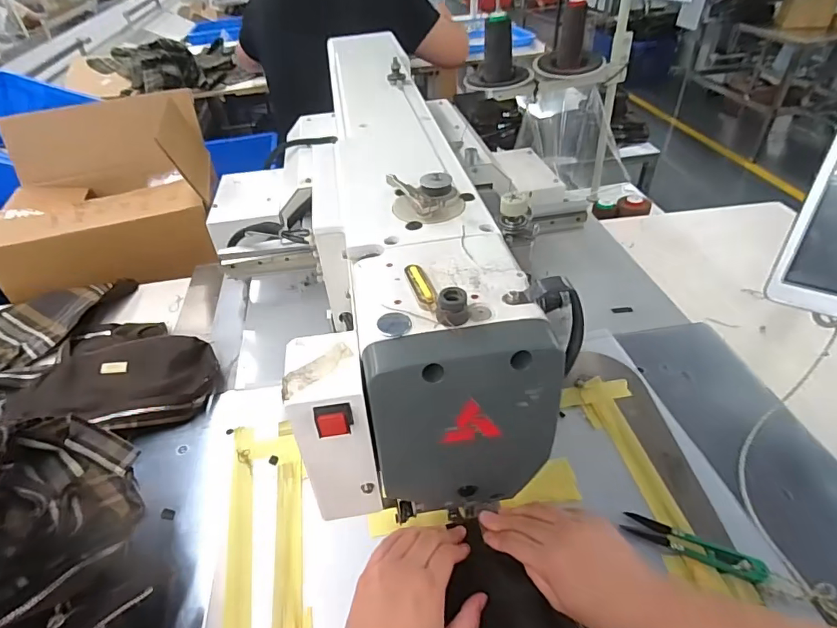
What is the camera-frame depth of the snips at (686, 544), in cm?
41.2
